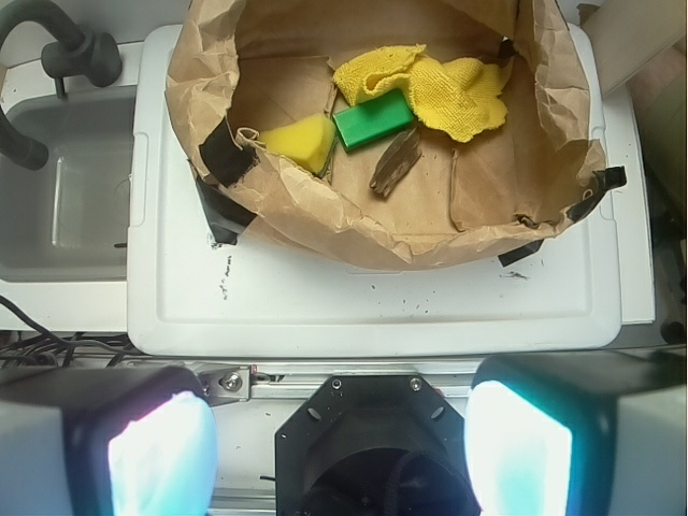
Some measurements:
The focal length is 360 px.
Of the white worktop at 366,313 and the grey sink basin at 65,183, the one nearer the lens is the white worktop.
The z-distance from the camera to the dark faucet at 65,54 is 11.1 in.
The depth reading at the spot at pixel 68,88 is 12.7 in.
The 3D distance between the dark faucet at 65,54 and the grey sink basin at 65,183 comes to 5.7 in.
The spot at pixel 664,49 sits 8.3 in from the camera.
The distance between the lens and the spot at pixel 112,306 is 11.8 in.
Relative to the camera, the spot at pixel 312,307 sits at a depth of 11.2 in.
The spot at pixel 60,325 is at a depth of 11.8 in.
